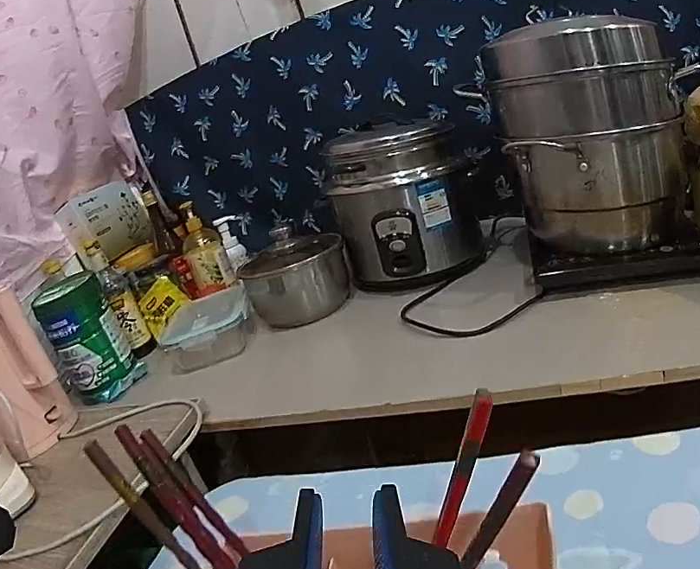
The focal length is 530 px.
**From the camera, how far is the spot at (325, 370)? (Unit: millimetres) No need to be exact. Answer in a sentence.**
Relative to the camera, the spot at (325, 370) sits at a depth of 717 millimetres.

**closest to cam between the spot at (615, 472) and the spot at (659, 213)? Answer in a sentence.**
In the depth comparison of the spot at (615, 472) and the spot at (659, 213), the closer one is the spot at (615, 472).

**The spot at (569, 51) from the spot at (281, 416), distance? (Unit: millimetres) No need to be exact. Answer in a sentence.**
The straight-line distance between the spot at (569, 51) and the spot at (281, 416) is 589 millimetres.

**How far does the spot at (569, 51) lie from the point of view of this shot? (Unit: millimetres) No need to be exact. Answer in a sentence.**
The distance from the camera to the spot at (569, 51) is 597 millimetres.

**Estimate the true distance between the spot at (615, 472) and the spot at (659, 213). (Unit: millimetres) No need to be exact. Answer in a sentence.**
The real-world distance between the spot at (615, 472) and the spot at (659, 213) is approximately 409 millimetres.

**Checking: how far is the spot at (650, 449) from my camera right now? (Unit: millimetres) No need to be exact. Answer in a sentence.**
The camera is separated from the spot at (650, 449) by 434 millimetres.

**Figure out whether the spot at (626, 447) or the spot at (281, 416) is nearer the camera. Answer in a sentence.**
Comparing the spot at (281, 416) with the spot at (626, 447), the nearer to the camera is the spot at (626, 447).

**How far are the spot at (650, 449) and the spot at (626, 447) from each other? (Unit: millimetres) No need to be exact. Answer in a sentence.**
The spot at (650, 449) and the spot at (626, 447) are 25 millimetres apart.

